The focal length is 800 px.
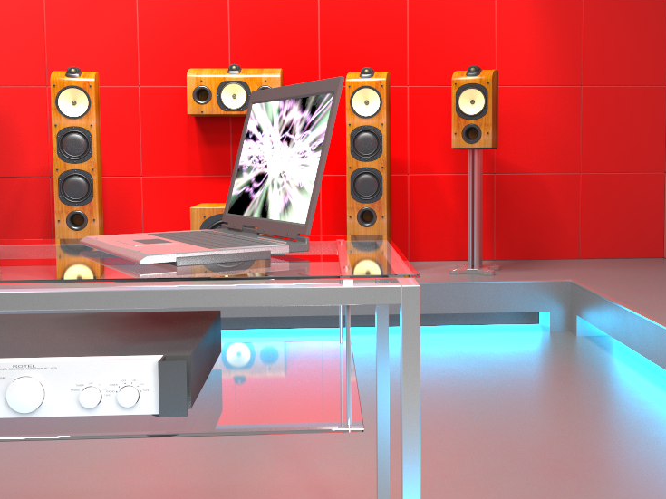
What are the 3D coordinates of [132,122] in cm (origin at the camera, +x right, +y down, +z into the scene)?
(-111, -71, 450)

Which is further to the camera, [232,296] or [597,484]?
[597,484]

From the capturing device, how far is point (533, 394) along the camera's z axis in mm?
2857

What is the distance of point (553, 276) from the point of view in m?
3.96

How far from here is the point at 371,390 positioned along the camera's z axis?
2.94m

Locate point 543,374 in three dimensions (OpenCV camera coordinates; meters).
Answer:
(0.82, 0.49, 3.11)

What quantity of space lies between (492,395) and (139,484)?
1284 millimetres

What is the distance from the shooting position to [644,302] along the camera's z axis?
324 centimetres

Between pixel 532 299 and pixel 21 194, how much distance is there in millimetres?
2830

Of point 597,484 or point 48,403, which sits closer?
point 48,403

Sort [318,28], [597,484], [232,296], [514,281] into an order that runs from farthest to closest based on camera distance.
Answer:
[318,28] → [514,281] → [597,484] → [232,296]

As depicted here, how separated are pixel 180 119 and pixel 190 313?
3.23 m

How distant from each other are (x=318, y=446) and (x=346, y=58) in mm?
2663

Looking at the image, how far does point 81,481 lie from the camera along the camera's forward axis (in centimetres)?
218

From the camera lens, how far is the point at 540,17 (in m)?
4.46

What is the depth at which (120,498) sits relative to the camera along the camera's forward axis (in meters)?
2.06

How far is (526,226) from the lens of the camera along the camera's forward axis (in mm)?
4592

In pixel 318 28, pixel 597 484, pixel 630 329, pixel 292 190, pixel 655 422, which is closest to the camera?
pixel 292 190

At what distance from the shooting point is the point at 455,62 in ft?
14.7

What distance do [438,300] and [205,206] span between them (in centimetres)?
122

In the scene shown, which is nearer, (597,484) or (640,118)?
(597,484)

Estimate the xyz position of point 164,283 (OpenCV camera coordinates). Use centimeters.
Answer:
(-81, 16, 393)

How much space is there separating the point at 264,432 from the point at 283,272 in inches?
8.5
